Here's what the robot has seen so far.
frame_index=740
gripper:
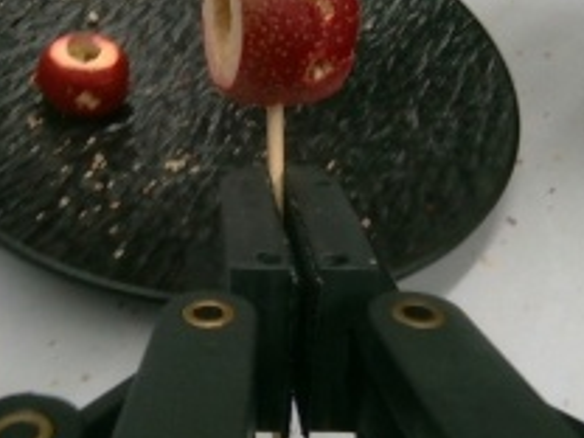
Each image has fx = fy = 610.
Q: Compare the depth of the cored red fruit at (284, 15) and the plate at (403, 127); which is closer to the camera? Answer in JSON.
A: {"estimate": "cored red fruit"}
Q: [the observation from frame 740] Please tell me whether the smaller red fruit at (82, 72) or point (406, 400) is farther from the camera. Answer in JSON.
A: {"estimate": "smaller red fruit at (82, 72)"}
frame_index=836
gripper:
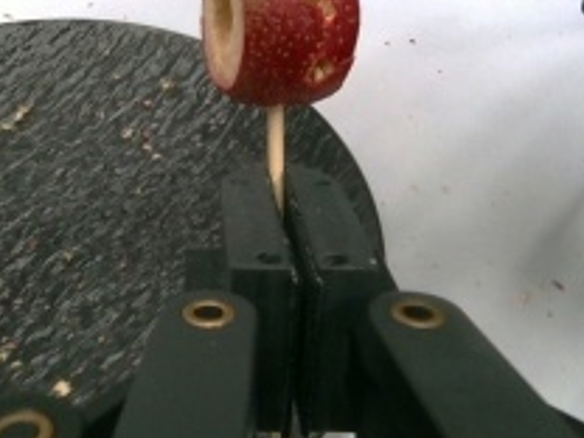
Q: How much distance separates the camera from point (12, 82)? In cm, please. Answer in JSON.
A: {"estimate_cm": 23.0}
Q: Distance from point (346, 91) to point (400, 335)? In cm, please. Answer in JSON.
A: {"estimate_cm": 23.3}
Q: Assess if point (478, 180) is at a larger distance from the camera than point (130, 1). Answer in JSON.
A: {"estimate": false}
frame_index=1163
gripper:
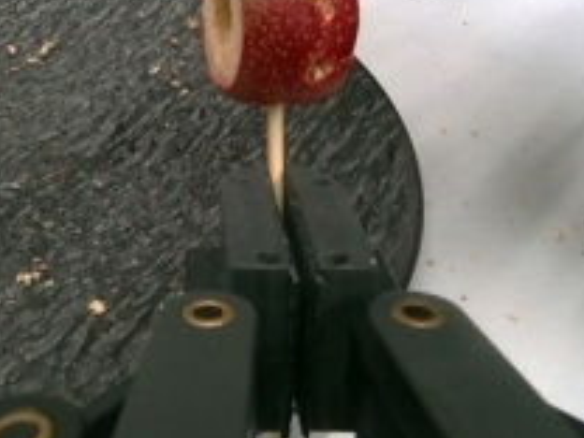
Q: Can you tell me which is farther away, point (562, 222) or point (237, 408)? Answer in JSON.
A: {"estimate": "point (562, 222)"}
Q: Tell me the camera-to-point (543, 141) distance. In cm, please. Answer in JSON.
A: {"estimate_cm": 26.1}
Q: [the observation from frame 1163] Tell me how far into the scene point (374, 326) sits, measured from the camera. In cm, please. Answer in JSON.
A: {"estimate_cm": 7.2}
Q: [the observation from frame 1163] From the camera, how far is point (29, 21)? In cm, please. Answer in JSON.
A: {"estimate_cm": 22.4}
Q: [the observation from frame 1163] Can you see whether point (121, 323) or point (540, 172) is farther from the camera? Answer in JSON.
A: {"estimate": "point (540, 172)"}
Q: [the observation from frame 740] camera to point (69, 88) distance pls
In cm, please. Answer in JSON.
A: {"estimate_cm": 17.9}
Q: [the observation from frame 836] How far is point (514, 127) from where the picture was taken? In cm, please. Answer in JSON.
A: {"estimate_cm": 29.6}
